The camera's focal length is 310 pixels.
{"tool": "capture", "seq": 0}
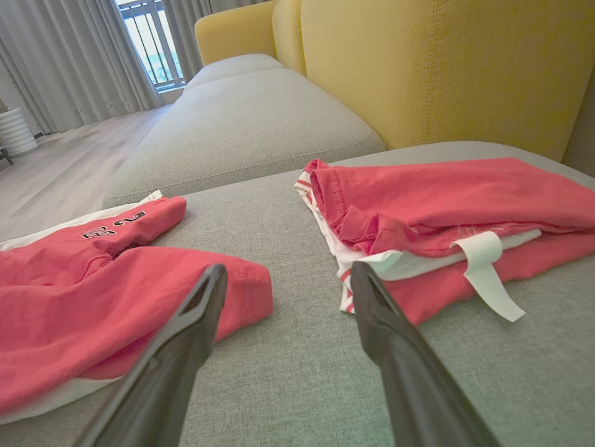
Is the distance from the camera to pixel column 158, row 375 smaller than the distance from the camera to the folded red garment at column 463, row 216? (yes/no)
Yes.

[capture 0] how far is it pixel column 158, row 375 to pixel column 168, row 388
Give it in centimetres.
0.3

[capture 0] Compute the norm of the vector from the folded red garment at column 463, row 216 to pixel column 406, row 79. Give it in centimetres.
40.3

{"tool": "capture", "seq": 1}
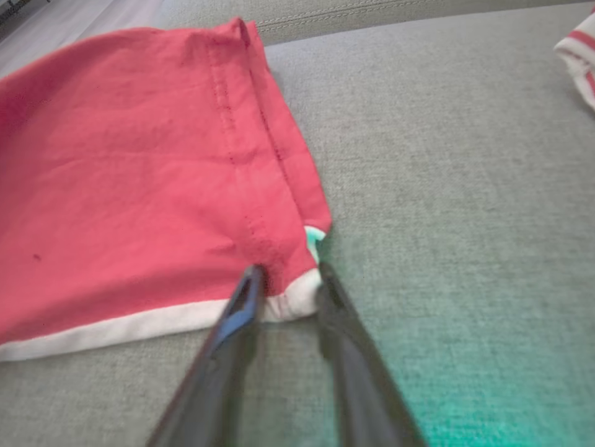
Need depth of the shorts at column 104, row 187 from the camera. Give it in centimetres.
11.7

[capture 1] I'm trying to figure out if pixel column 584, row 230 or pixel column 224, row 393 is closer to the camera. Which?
pixel column 224, row 393

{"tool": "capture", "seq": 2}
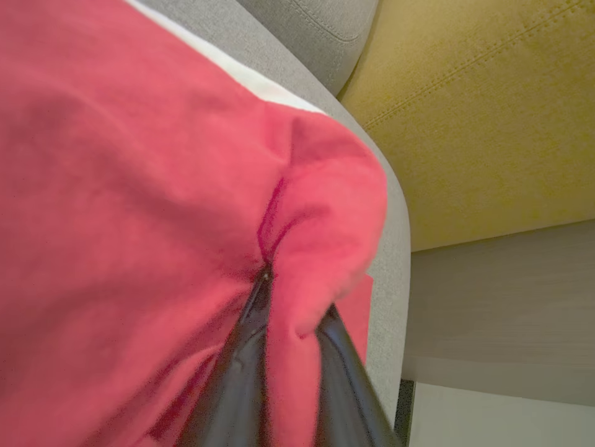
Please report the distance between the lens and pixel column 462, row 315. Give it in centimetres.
47.2

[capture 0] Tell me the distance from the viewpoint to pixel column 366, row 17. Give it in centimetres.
62.7

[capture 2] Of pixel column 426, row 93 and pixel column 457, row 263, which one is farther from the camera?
pixel column 457, row 263

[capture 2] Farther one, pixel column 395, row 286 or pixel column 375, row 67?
pixel column 375, row 67

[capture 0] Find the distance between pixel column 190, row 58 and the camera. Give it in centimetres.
317.8

